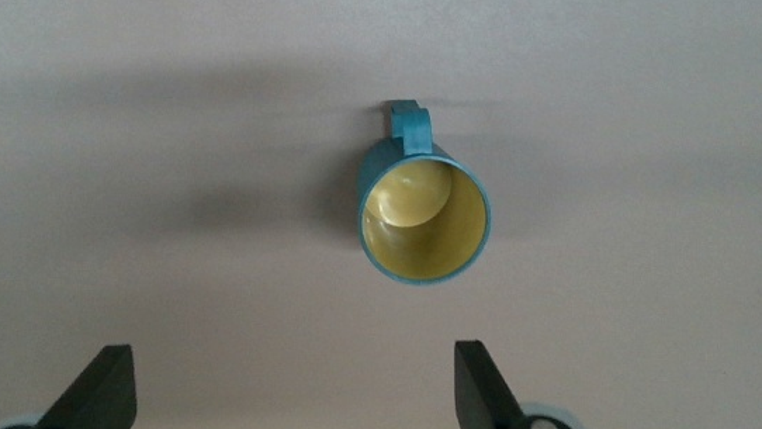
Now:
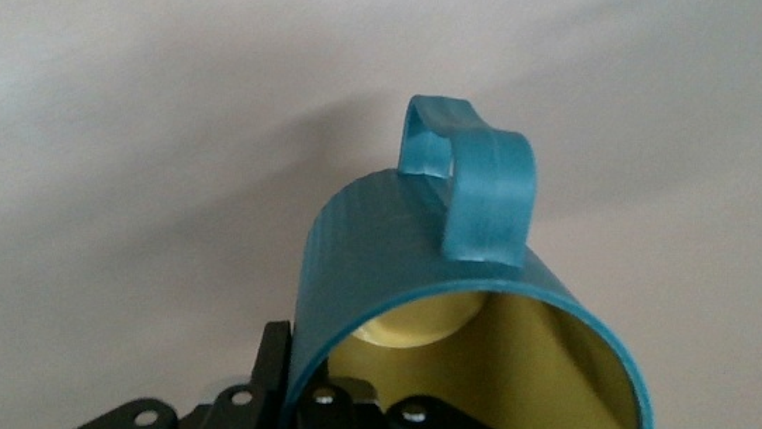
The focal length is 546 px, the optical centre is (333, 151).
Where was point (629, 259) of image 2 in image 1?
[342, 319]
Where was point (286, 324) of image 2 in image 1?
on the gripper
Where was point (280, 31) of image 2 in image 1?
[157, 110]
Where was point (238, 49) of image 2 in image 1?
[129, 112]
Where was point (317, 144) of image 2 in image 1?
[161, 183]
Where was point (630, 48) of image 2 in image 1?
hidden
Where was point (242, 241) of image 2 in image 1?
[97, 230]
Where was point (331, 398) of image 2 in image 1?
on the gripper
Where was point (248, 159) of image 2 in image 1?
[116, 179]
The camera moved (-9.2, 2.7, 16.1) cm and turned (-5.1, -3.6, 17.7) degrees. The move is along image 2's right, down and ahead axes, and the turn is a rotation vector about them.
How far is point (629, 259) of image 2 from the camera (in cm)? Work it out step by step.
In image 1: (342, 319)
Lens distortion: small
Corrected for the turn = (342, 319) rotated by (5.1, 3.6, -17.7) degrees = (418, 253)
Parallax in x = 418 − 629 = -211 px
Pixels from centre = 418 − 333 = 85 px
Depth = (focal length × move right − pixels from centre × move ahead) / parallax = (546 × (-9.2) − 85 × 16.1) / (-211) = (-5023.2 − 1368.5) / (-211) = -6391.7 / (-211) = 30.3 cm
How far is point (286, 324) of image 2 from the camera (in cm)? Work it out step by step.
In image 1: it moves with the camera, so can't triangulate
Depth ≈ 16.0 cm
